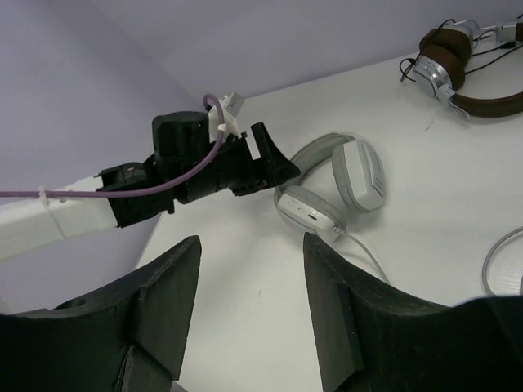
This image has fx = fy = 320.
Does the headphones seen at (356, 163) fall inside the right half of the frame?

Yes

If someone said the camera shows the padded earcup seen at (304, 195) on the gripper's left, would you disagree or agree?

Disagree

